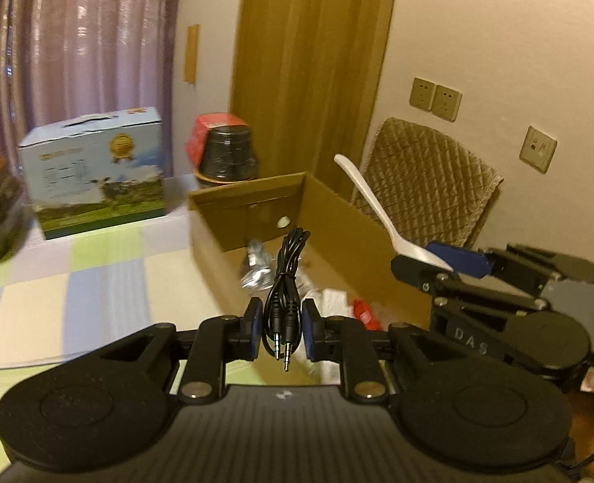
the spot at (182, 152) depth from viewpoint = 117.7 cm
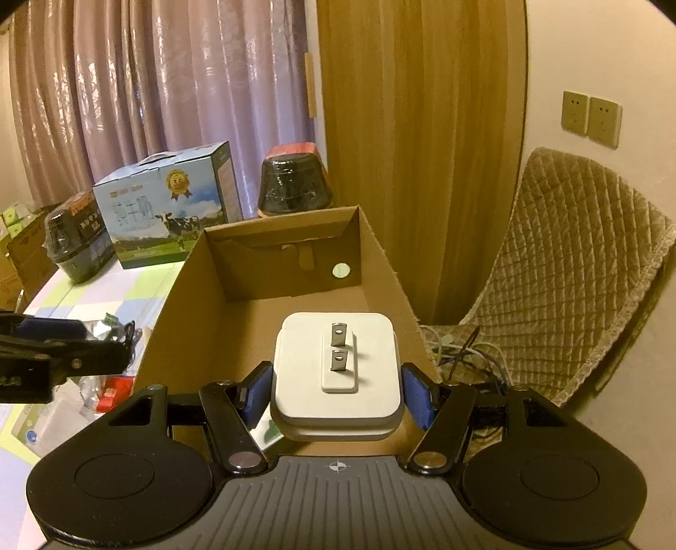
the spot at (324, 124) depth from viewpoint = 60.4 cm
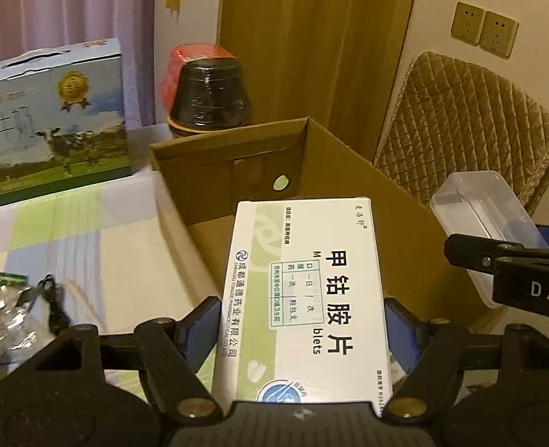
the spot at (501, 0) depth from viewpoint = 53.8 cm
